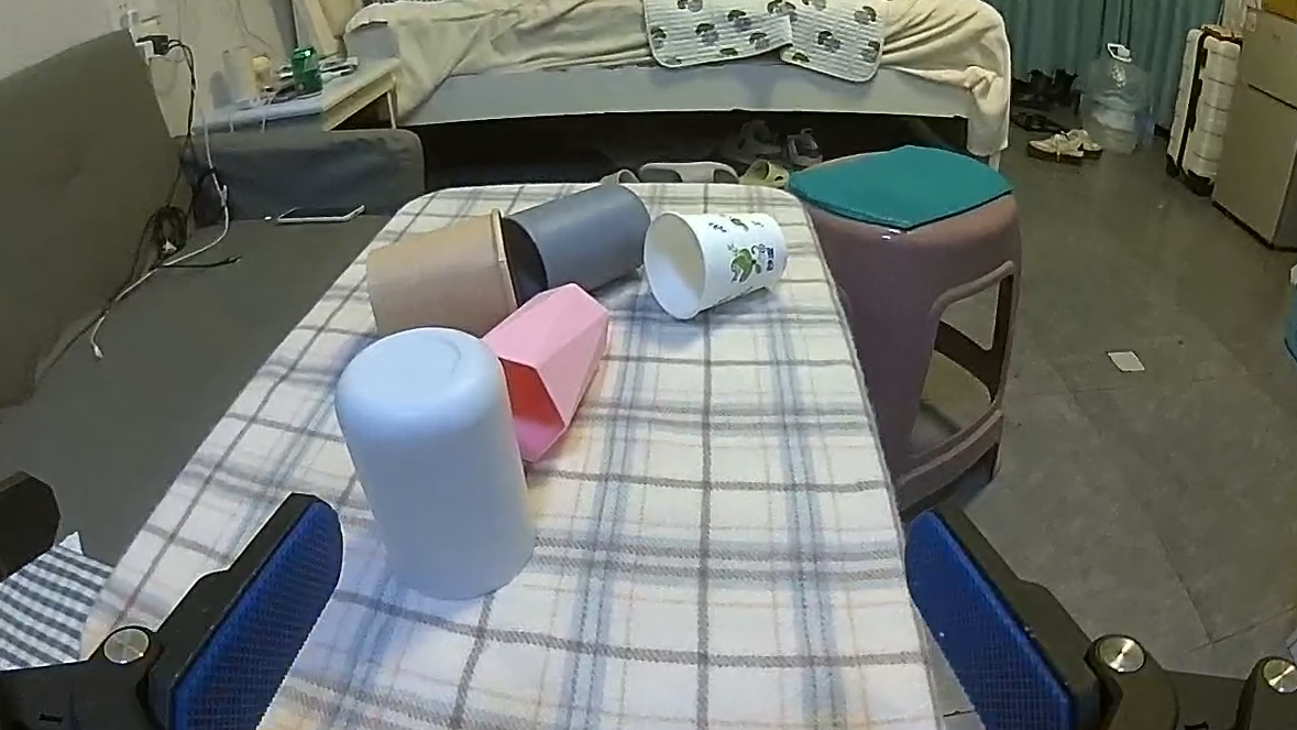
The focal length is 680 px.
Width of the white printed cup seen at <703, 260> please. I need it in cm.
5.9 centimetres
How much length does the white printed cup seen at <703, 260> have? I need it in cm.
9.9 centimetres
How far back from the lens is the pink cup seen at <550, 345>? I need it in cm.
33.8 centimetres
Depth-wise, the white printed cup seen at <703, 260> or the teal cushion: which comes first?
The white printed cup
